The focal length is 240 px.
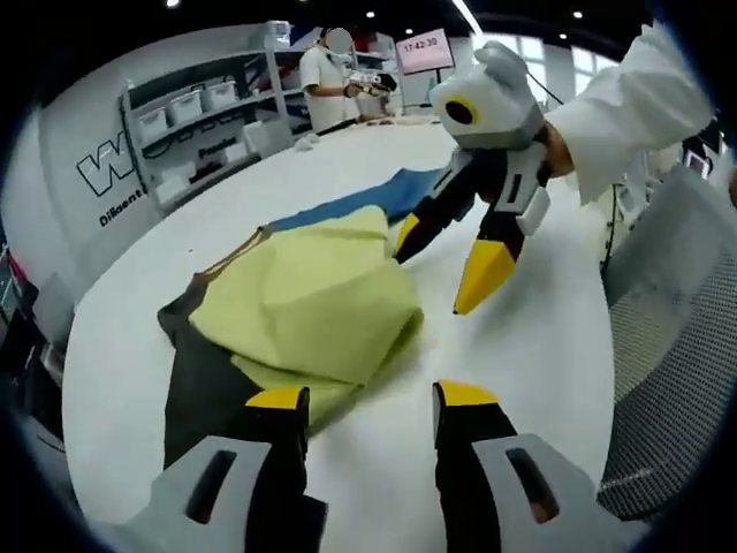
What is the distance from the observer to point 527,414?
106 mm

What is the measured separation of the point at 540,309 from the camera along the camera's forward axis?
159mm

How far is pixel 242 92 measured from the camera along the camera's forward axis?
6.443ft

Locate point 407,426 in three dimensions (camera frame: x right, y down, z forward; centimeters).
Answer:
(1.9, 8.6, 11.9)

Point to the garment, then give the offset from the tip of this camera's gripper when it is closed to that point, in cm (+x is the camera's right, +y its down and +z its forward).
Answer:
(304, 311), offset (-4.0, -2.9, 1.9)

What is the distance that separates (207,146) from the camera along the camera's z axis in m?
1.915

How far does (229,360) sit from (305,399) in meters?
0.105

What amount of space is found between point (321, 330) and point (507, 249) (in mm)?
119

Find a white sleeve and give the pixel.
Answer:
(628,115)

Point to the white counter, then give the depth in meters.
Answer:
(530, 346), 0.139 meters

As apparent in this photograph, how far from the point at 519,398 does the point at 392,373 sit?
8.4 centimetres

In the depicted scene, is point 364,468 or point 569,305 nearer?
point 364,468

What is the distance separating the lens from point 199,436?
11.2 centimetres

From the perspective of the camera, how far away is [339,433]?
0.120 m

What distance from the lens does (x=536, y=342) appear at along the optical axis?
0.460 feet

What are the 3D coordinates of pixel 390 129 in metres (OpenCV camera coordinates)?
(0.079, -0.685, 0.996)

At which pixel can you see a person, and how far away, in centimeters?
(328, 86), 114.7 centimeters

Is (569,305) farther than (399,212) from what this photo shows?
No

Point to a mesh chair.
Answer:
[673,346]

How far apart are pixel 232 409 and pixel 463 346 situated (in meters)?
0.165

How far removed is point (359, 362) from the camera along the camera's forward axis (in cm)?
13.8
